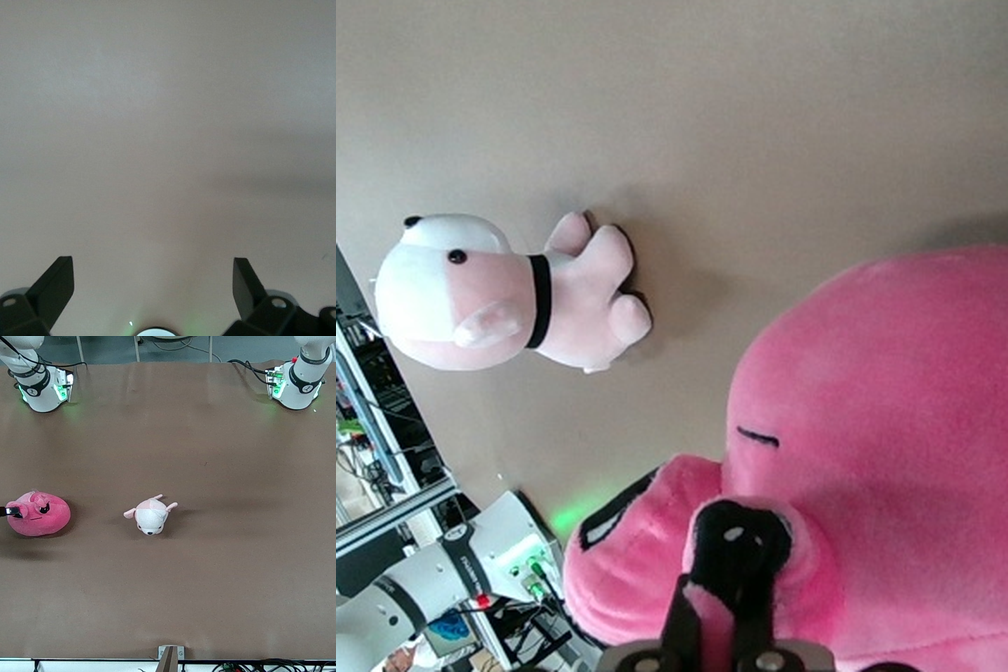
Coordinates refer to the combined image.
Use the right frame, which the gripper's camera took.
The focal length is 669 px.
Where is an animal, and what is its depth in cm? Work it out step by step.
Location: (498, 295)
Endpoints: (375, 291), (634, 291)
Size in the image = 634 − 375 = 259 px
Physical size ≈ 18.5 cm
Distance from the camera = focal length × physical size ÷ size in the image = 669 × 18.5 ÷ 259 = 47.8 cm
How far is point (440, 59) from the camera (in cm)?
62.9
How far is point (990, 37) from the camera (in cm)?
24.8
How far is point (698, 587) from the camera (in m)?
0.14
